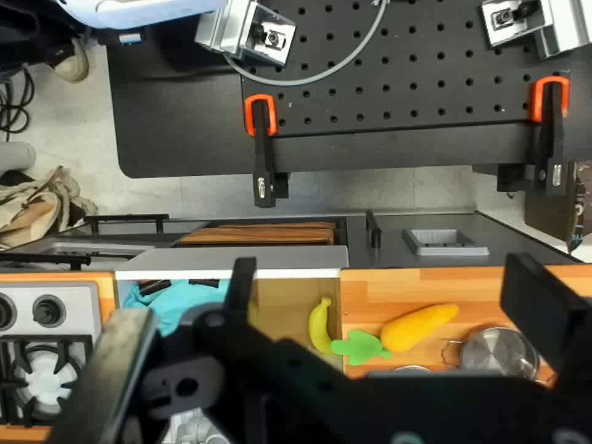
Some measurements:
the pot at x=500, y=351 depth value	597 mm
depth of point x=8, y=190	1278 mm
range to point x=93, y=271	694 mm
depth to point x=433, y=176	1159 mm
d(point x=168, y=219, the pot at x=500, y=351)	843 mm
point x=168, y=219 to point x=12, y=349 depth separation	464 mm
